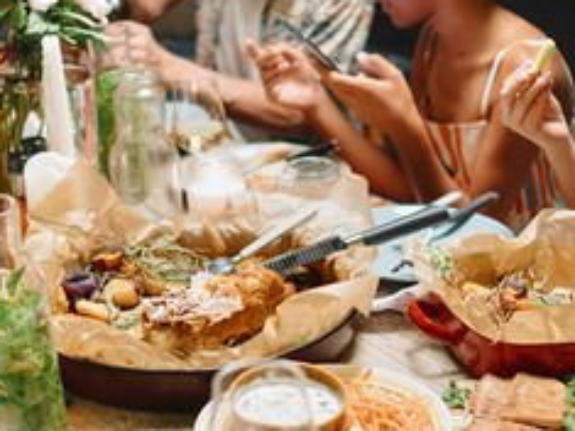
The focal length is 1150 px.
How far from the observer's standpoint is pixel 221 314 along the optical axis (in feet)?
5.24

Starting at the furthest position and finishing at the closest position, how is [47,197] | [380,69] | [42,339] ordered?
[380,69] → [47,197] → [42,339]

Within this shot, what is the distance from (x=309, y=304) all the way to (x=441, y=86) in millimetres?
1439

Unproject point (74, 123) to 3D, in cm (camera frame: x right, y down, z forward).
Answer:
(-39, -17, 213)

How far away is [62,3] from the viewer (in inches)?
82.3

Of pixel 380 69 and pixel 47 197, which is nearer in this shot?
pixel 47 197

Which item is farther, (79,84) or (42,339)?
(79,84)

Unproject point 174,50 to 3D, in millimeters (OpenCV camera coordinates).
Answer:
(-414, -614, 4285)

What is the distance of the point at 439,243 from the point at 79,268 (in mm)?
583

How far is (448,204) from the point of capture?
6.60 ft

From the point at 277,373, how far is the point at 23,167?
1.09 m

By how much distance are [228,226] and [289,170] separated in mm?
175

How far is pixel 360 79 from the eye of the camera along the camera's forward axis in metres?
2.46

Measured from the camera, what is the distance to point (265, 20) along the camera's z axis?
355 cm

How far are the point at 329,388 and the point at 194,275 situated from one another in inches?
14.9

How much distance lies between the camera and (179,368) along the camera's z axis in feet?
5.03

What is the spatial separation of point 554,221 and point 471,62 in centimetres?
114

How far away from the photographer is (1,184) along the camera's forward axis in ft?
7.18

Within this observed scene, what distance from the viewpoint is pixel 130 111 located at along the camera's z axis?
2087 mm

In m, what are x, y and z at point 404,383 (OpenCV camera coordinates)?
(0.16, 0.23, 1.56)

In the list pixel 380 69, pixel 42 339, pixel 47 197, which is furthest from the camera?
pixel 380 69

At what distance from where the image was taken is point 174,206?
2094 mm

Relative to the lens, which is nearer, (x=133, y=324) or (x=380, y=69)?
(x=133, y=324)
